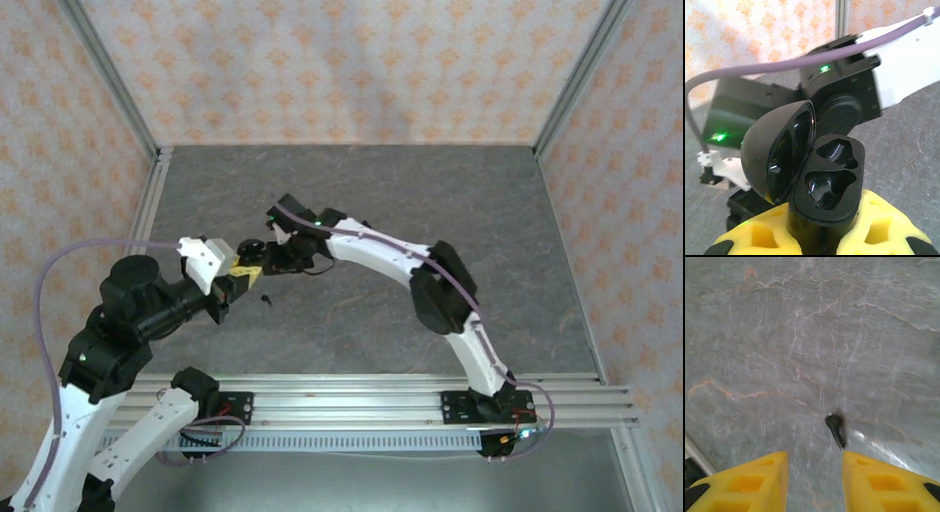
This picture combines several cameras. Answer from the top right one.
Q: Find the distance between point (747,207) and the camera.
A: around 25.0 cm
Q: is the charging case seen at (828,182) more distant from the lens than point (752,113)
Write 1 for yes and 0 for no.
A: 0
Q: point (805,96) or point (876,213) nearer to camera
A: point (876,213)
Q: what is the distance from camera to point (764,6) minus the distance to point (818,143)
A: around 62.3 cm
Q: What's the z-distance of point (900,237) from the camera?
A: around 6.1 cm
